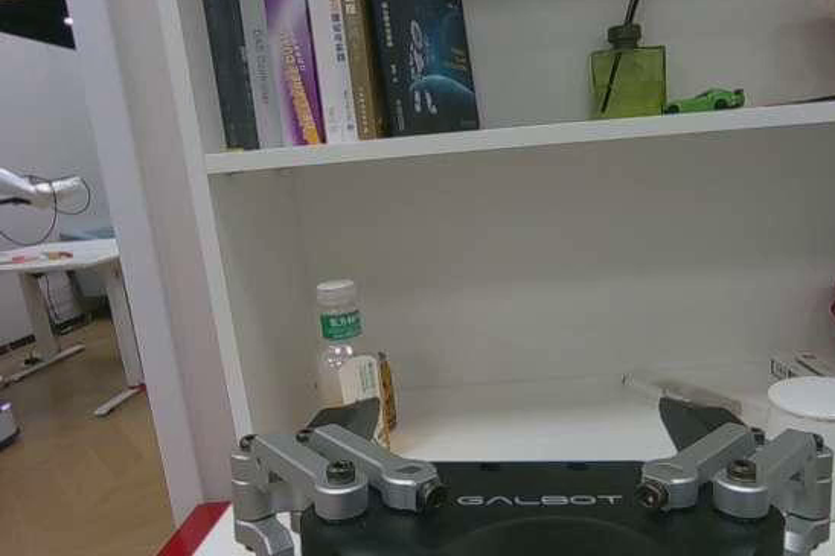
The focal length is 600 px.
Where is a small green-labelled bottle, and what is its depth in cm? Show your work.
Position in the image: (628, 73)
Opposite edges: (591, 71), (665, 71)
Apparent size = 665 - 591 = 74 px
Actual size ≈ 8.9 cm
Depth = focal length * actual size / apparent size = 600 * 8.9 / 74 = 72.2 cm
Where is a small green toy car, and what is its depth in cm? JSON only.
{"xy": [716, 99], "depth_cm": 55.5}
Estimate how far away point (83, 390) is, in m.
3.232
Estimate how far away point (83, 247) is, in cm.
335.6
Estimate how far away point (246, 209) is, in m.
0.649
